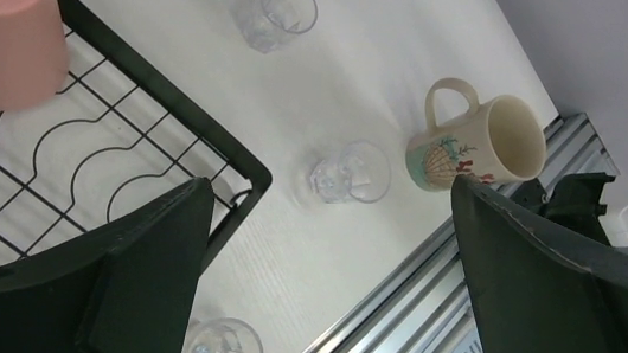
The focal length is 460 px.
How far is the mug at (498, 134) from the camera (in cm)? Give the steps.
True size ≈ 12.9 cm
Edge pixels: (424, 134), (543, 134)
Apparent size = 543 - 424 = 119 px
Distance from the camera = focal length * true size / apparent size = 460 * 12.9 / 119 = 49.9 cm
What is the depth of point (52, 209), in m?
0.353
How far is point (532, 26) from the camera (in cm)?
80.5
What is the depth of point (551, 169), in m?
0.723
